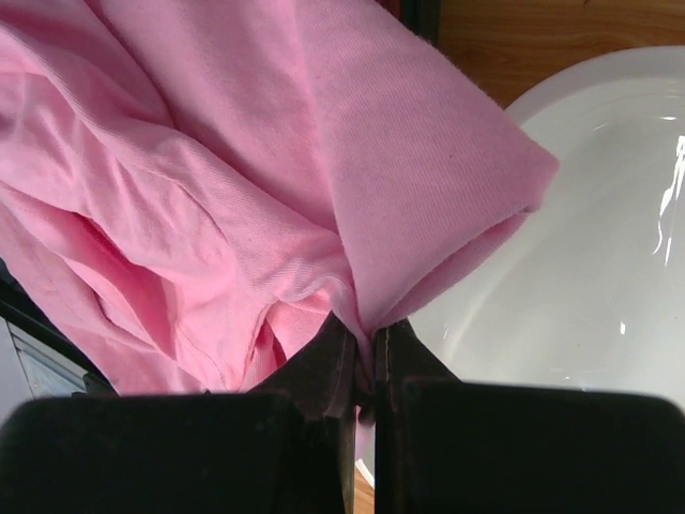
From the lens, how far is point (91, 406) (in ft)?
0.114

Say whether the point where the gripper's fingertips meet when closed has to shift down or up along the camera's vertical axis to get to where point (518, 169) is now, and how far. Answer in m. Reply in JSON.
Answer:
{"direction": "up", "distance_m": 0.039}

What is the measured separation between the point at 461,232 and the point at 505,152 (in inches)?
0.98

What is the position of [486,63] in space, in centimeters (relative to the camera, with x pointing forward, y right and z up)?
(23.2, 7.4, 10.0)

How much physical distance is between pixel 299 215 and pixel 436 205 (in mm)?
54

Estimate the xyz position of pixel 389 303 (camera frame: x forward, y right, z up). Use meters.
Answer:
(0.116, 0.012, -0.012)

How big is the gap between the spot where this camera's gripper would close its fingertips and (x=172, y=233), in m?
0.084

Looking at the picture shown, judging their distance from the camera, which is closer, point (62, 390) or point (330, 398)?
point (330, 398)

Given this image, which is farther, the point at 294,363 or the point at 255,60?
the point at 255,60

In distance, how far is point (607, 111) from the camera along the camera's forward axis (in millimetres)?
208

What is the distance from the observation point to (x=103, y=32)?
188 mm

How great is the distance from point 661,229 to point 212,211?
8.28 inches

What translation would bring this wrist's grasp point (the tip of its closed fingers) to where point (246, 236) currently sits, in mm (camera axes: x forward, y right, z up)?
(9, -34, 24)

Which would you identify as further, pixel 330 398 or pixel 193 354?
pixel 193 354

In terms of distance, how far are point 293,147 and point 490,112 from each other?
6.7cm

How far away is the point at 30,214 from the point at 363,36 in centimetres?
16.5

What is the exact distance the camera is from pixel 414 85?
0.126m

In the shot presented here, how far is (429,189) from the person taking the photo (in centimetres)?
11.6

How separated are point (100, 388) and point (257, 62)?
2.059ft

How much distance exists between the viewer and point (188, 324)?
21.6 cm

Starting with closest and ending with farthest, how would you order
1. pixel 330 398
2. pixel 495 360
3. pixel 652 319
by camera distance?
1. pixel 330 398
2. pixel 652 319
3. pixel 495 360

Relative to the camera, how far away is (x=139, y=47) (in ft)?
0.608

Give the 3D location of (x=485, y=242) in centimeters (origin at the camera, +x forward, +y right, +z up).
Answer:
(11.9, 3.8, 0.4)

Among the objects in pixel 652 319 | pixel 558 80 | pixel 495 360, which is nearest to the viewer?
pixel 558 80

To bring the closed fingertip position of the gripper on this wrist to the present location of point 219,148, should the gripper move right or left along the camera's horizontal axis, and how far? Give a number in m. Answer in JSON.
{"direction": "left", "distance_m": 0.047}

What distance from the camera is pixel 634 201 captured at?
0.219 m

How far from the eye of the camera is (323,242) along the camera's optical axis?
143 mm
